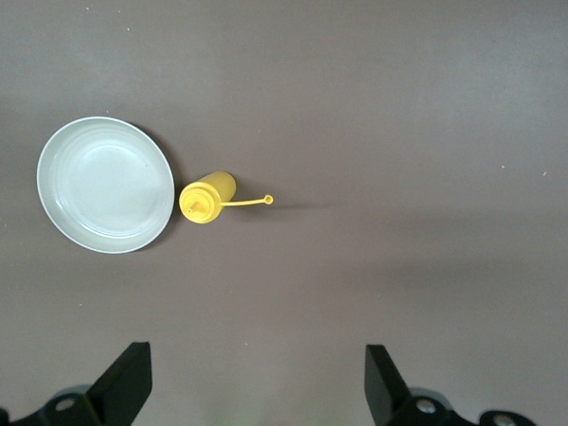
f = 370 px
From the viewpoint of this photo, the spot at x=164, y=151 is 537 mm away.
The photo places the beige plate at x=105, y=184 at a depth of 541 mm.
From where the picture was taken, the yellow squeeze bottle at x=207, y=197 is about 398 mm away.
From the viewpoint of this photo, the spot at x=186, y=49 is 506 mm away.
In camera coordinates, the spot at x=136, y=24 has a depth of 499 mm.
